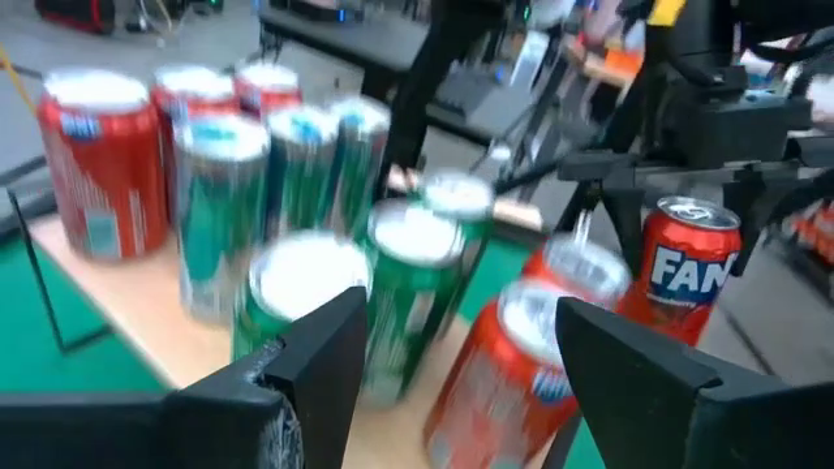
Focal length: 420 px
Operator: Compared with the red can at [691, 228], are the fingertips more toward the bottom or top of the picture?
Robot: The fingertips are nearer the bottom of the picture than the red can at [691, 228].
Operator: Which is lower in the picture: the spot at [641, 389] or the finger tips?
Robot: In the picture, the spot at [641, 389] appears lower than the finger tips.
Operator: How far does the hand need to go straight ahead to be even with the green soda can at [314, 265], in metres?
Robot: 0.076 m or so.
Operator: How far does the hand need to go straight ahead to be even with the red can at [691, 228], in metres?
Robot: 0.178 m or so.
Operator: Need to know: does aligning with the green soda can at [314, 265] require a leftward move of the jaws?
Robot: yes
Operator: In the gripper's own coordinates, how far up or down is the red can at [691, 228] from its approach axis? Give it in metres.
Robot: It's 0.037 m down in the gripper's frame.
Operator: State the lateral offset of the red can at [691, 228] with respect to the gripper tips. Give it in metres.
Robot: Best guess: 0.176 m right.
